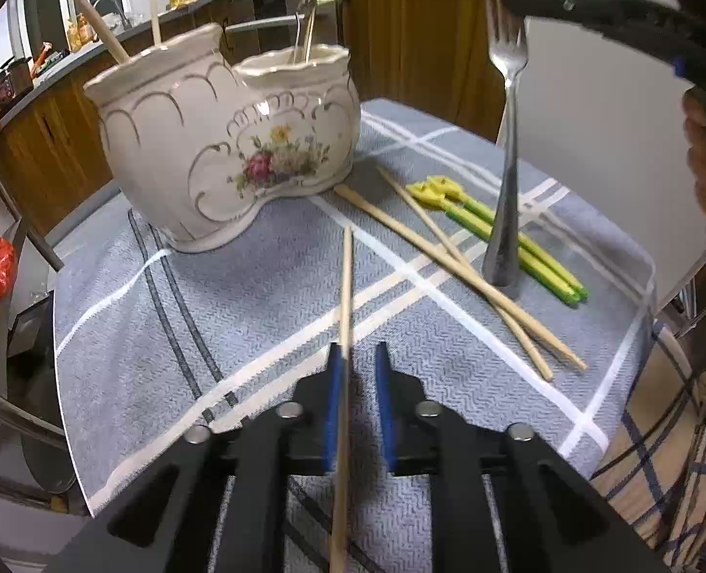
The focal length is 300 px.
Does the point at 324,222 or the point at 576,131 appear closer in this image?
the point at 324,222

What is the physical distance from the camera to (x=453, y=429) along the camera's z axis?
0.069 metres

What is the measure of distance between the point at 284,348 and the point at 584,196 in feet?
1.149

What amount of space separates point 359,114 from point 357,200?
0.062 m

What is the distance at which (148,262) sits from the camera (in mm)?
176

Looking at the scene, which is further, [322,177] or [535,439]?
[322,177]

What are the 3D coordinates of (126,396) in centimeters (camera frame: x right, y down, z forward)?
(-12.6, 6.1, 12.2)

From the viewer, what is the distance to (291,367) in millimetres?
135

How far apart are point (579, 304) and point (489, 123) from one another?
379mm

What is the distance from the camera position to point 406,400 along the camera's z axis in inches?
3.39

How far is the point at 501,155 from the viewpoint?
0.242m

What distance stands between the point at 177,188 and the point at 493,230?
0.172 m

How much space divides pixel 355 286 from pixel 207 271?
94mm

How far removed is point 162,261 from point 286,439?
0.550ft

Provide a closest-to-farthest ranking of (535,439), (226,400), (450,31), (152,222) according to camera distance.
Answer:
(535,439)
(226,400)
(152,222)
(450,31)

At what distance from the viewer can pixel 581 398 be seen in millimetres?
115

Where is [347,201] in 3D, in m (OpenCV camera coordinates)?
(-0.004, -0.059, 0.204)

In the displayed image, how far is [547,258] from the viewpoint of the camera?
0.522 ft

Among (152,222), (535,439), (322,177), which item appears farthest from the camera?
(322,177)

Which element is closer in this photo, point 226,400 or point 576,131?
point 226,400

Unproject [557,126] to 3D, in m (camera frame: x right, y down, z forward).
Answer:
(0.224, -0.174, 0.235)

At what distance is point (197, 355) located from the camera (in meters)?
0.139

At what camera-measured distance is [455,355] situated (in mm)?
136
